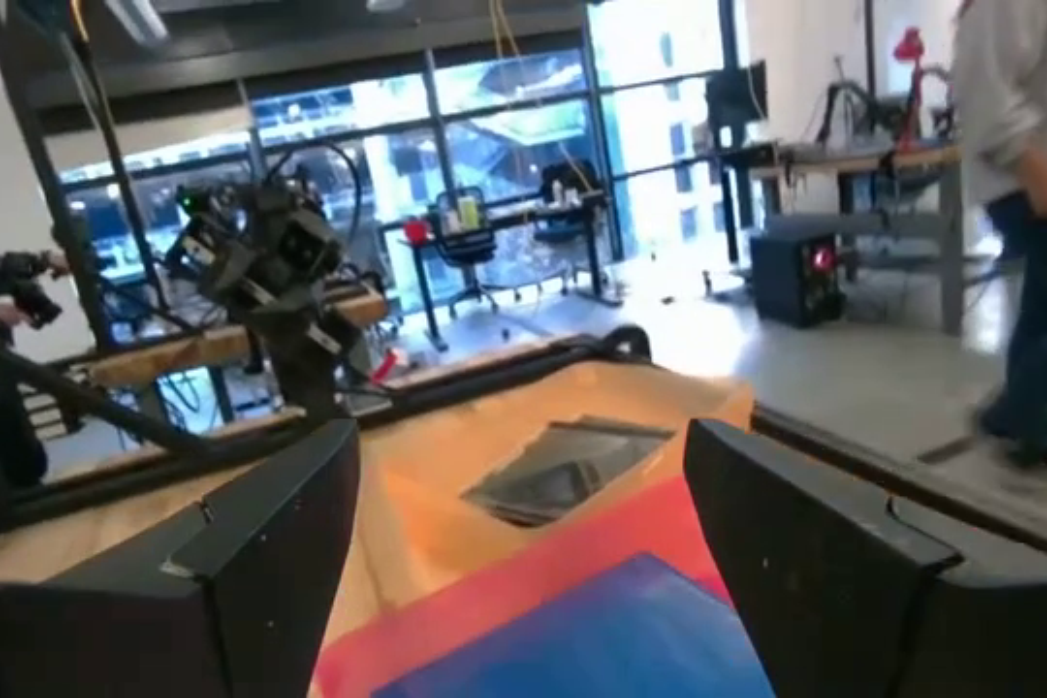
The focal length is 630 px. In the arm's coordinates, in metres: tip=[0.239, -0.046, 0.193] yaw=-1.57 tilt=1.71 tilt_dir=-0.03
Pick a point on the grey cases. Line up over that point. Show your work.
Grey cases: pixel (569, 466)
Going straight down, the gripper lands: below the picture
Gap right in the picture ≈ 0.025 m
Gap up in the picture ≈ 0.341 m
Picture right, in the arm's axes = (cos(yaw), sin(yaw)) = (cos(-1.57), sin(-1.57)) = (0.001, -1.000)
Picture up, in the arm's axes = (-sin(yaw), cos(yaw)) = (1.000, 0.001)
Move = gap right × picture right + gap up × picture up = 0.025 × (0.001, -1.000) + 0.341 × (1.000, 0.001) = (0.341, -0.025) m
Target = tip + move = (0.239, -0.046) + (0.341, -0.025) = (0.580, -0.071) m
Distance to move = √(0.341² + (-0.025)²) = 0.342 m
Already lined up (within 0.02 m)? 0.342 ≥ 0.02, so no
